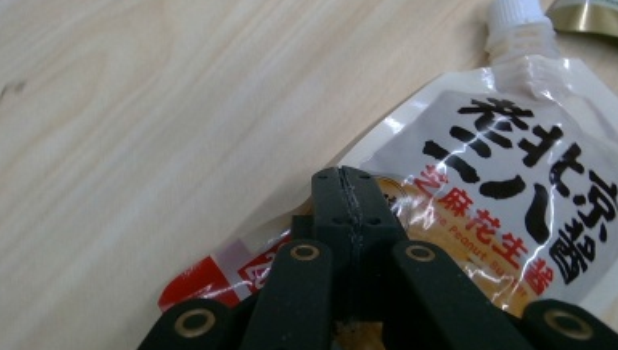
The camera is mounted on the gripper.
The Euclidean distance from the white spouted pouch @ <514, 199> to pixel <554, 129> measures 31 mm.
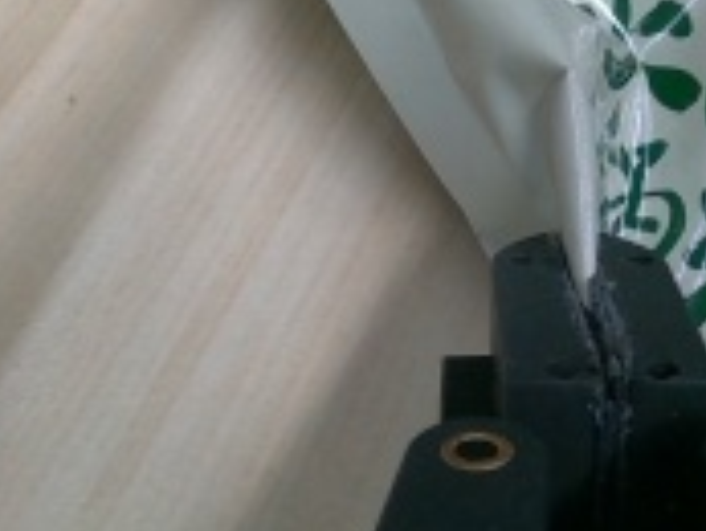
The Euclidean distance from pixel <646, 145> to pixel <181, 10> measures 74 mm.
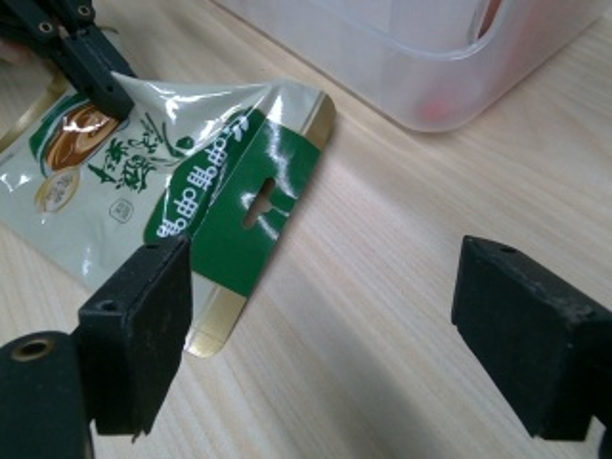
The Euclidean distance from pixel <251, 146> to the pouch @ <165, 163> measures 42 mm.
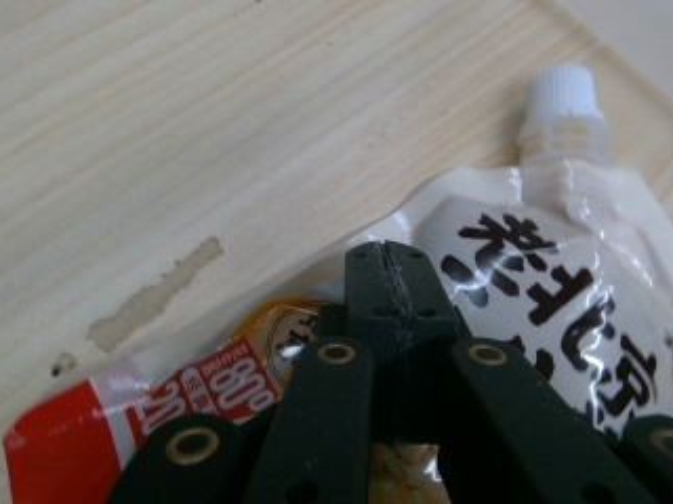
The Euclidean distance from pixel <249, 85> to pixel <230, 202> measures 37 mm.
